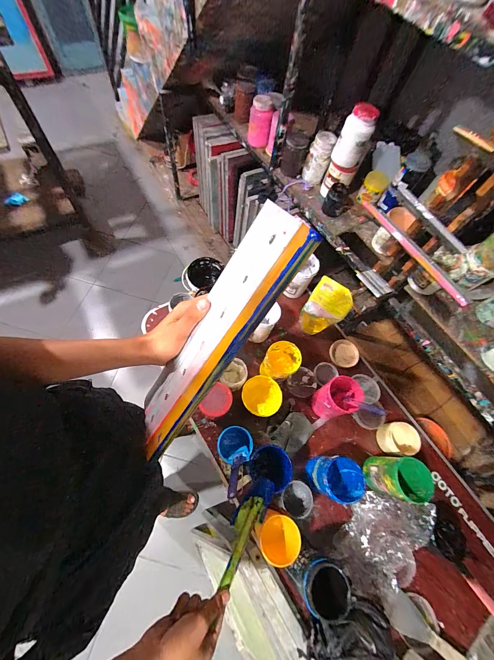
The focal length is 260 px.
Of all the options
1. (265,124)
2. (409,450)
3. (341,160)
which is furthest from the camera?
(265,124)

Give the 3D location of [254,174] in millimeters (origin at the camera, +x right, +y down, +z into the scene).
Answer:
(35, -726, 1206)

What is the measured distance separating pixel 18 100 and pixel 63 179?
42.4cm

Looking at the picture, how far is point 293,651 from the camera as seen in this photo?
1.739ft

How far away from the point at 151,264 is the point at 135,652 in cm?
176.7

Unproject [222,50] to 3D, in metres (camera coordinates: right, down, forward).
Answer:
(-0.098, -1.110, 1.022)

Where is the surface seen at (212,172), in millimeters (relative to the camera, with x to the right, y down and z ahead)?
(-194, -884, 1448)

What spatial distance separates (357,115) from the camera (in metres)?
0.815

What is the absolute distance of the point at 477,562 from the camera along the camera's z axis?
66.4 centimetres

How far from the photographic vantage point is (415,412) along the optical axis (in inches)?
53.29

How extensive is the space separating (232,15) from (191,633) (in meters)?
1.552

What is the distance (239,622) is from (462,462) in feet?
4.070

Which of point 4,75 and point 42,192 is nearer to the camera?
point 4,75

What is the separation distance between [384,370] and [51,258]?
209.2 cm

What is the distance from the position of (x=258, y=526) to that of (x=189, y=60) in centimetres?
164.1

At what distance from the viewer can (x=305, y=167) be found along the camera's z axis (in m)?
1.061

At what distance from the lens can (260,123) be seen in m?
1.098

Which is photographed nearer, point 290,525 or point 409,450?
point 290,525

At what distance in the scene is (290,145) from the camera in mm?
1003

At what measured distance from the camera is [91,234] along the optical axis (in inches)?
64.75

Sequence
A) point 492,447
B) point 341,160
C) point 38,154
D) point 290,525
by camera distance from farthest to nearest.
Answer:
point 38,154 > point 492,447 > point 341,160 > point 290,525

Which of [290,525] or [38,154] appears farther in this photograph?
[38,154]

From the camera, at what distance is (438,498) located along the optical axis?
73.9 centimetres
